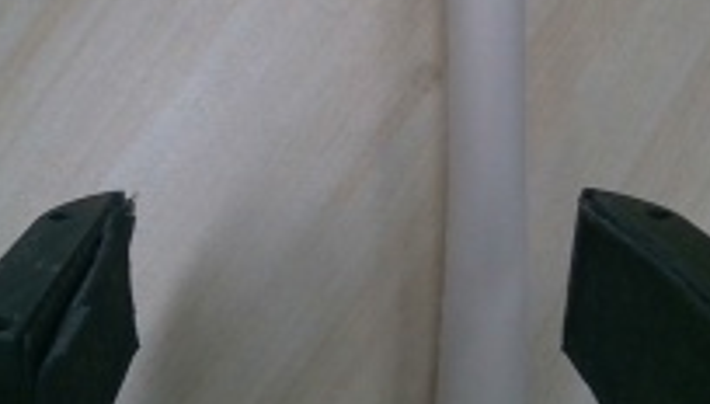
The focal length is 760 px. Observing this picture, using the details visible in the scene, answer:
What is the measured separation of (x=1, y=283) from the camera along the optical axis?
72 mm

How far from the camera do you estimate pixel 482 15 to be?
153mm

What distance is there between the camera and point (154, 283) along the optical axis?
0.448 ft

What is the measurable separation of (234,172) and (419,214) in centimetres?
3.6

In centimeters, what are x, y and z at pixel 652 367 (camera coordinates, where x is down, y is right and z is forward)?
(1.8, 3.2, 8.5)

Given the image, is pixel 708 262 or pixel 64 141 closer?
pixel 708 262

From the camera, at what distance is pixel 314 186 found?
0.14 metres

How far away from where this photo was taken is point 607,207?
9.6cm

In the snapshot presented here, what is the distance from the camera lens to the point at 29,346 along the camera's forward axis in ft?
0.21

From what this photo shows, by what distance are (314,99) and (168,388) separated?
0.06 m

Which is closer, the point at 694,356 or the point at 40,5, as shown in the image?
the point at 694,356

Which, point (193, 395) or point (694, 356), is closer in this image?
point (694, 356)

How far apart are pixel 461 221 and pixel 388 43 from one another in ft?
0.12

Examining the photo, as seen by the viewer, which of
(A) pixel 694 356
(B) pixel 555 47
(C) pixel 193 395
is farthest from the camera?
(B) pixel 555 47

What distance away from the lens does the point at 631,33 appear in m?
0.16

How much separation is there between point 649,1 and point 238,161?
3.54 inches

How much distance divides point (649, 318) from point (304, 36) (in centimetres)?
8.8

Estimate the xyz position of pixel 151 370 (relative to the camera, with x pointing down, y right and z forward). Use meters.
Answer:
(0.031, -0.037, 0.134)

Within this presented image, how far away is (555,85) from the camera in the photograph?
0.505 feet

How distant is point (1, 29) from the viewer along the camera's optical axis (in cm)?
13.9

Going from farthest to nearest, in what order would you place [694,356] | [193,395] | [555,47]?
[555,47] > [193,395] > [694,356]

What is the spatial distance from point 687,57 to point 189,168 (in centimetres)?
10.2

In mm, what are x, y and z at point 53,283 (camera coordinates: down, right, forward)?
(8, -30, 73)
